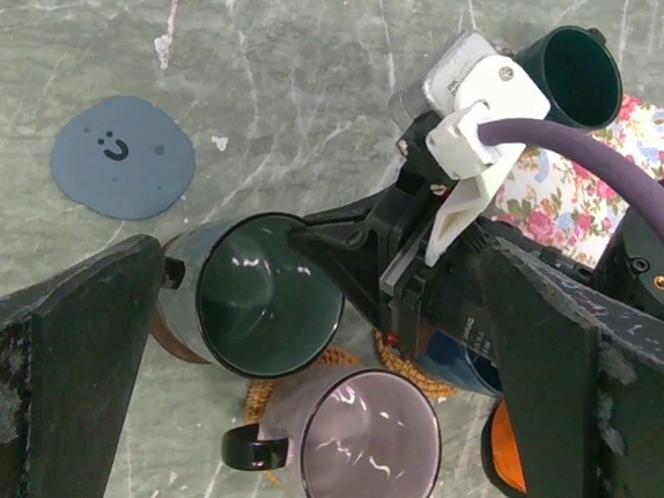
Q: Can I get the width of the grey-blue coaster?
(A) 744 mm
(B) 360 mm
(C) 174 mm
(D) 84 mm
A: (D)
Q: Please determine how far apart the grey-blue coaster at <121, 152> and the dark green cup at <567, 61> are.
(A) 373 mm
(B) 653 mm
A: (A)
